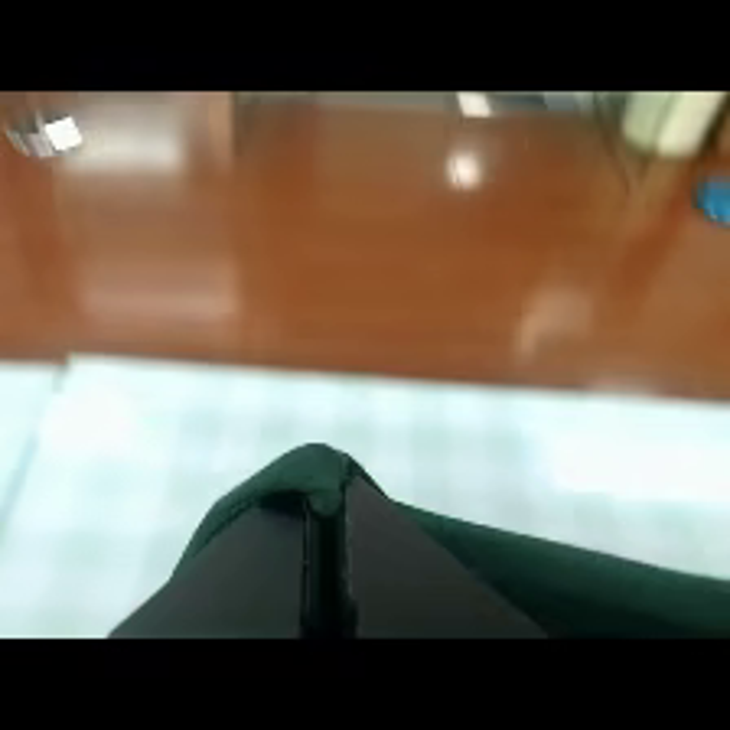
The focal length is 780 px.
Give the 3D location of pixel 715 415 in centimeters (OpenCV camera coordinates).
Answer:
(39.2, 4.0, 81.8)

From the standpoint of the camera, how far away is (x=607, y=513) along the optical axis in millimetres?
731

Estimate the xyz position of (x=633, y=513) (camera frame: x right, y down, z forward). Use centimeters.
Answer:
(27.5, 12.7, 73.2)

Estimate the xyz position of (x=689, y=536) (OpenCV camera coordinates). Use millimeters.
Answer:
(321, 146, 720)

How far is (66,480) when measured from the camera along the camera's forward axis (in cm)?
70.8

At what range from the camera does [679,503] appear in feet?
2.436

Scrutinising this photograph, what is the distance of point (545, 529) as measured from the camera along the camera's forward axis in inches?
28.03

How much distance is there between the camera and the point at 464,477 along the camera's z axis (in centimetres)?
75.0

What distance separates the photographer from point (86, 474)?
714mm

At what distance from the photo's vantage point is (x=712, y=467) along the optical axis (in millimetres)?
774

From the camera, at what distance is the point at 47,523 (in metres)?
0.678

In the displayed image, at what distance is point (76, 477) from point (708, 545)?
1.898ft

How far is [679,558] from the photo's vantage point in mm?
700
